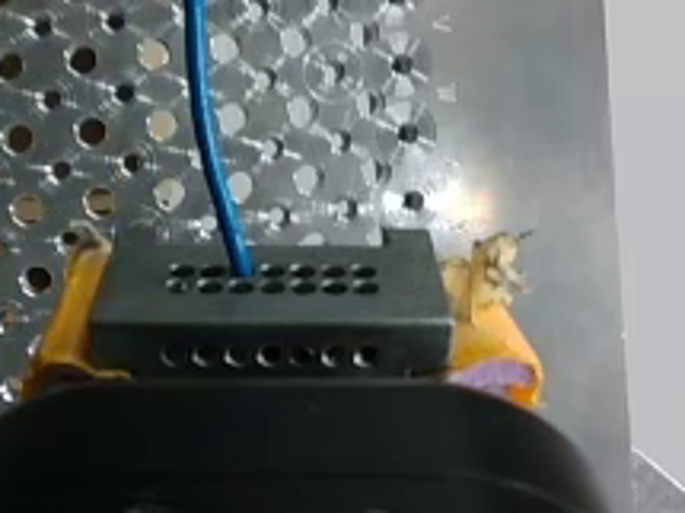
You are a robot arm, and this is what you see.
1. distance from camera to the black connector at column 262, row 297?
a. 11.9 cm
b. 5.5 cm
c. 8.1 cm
a
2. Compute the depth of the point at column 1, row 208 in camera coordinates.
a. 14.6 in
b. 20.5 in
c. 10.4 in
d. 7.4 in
c
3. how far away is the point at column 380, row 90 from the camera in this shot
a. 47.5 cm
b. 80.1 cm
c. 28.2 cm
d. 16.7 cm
c
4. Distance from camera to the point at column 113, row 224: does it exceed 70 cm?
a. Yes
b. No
b
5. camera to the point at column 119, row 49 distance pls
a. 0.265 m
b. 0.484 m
a
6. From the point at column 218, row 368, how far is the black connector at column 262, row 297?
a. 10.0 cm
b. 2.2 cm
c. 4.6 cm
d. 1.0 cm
d
